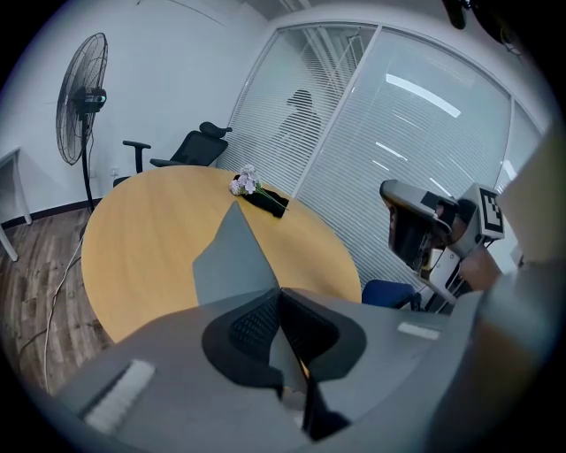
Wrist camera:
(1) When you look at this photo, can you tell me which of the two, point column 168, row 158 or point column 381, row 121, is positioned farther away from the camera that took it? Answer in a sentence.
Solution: I'd go with point column 168, row 158.
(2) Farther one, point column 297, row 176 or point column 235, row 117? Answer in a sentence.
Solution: Point column 235, row 117 is further.
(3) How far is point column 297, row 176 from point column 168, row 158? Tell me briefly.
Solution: Approximately 56.1 inches.
